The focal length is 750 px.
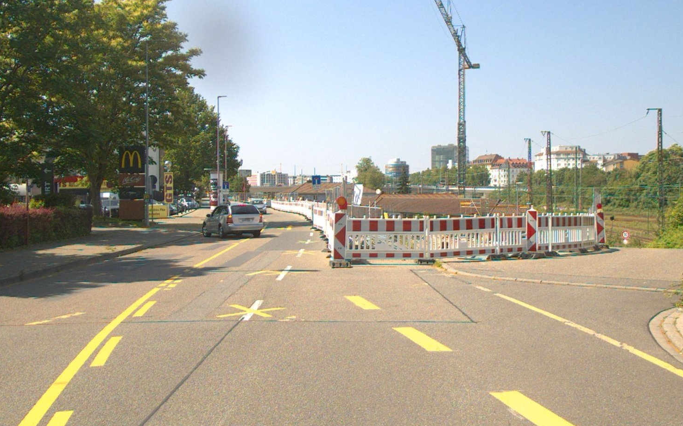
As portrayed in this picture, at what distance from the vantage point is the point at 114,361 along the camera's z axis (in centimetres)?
712

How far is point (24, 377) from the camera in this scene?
6542 millimetres

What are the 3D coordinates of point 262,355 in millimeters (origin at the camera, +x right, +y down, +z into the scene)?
(-762, 1306, 7241)

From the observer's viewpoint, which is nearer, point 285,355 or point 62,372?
point 62,372

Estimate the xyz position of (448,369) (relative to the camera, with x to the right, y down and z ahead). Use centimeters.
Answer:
(95, 132, 661)

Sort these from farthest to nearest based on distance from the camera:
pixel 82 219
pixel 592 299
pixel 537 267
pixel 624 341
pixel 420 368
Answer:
pixel 82 219 → pixel 537 267 → pixel 592 299 → pixel 624 341 → pixel 420 368

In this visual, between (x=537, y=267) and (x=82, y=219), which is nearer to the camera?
(x=537, y=267)

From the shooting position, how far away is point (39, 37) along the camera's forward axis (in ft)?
115

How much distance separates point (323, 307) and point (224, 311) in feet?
4.62

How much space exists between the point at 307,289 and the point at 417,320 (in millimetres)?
3624

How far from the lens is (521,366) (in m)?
6.70

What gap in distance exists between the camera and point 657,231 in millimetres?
46911

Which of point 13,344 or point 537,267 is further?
point 537,267

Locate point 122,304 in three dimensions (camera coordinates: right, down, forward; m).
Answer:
(-3.22, 1.29, 11.09)

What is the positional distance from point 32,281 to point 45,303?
415 cm

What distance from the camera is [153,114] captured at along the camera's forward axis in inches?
1904

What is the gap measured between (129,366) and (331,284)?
22.3 feet

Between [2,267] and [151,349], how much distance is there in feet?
37.3

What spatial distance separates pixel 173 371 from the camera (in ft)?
21.4

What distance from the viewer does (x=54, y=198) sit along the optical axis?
30.0 meters

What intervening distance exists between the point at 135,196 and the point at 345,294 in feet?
114

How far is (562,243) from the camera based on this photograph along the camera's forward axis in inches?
810

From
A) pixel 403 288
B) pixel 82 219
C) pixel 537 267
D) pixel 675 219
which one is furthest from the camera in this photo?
pixel 675 219
